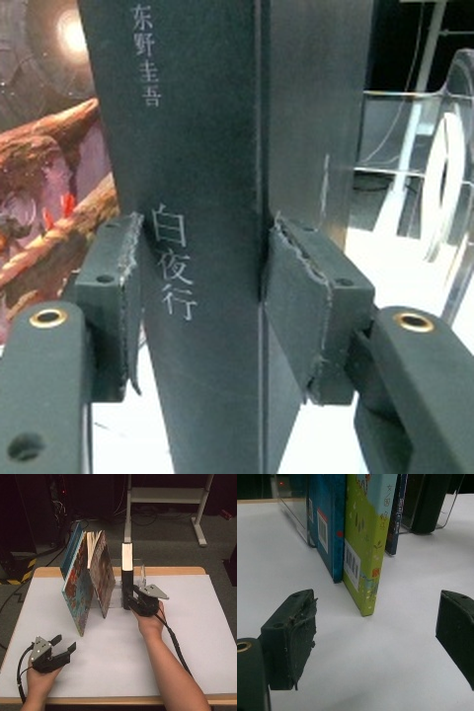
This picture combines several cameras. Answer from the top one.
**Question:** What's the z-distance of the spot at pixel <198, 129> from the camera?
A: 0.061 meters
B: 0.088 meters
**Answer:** B

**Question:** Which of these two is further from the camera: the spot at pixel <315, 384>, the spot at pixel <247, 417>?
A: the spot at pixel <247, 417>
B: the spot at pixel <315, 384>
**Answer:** A

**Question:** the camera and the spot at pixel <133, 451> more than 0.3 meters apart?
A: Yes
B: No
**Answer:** B

